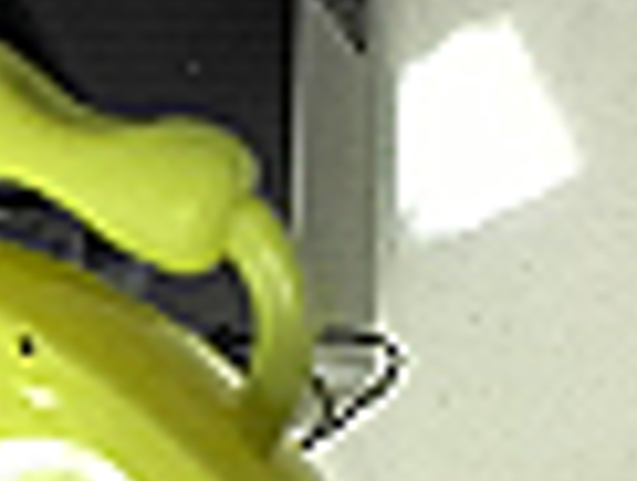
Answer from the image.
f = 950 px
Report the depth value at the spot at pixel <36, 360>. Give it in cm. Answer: About 14.3 cm.
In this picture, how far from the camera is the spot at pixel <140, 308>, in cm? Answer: Its depth is about 14.8 cm.
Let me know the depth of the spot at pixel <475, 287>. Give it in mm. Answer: Maybe 821 mm.
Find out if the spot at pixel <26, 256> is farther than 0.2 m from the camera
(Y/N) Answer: N
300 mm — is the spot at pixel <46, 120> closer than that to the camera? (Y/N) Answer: Y
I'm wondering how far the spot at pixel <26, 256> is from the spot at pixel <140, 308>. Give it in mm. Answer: About 20 mm, straight-line.
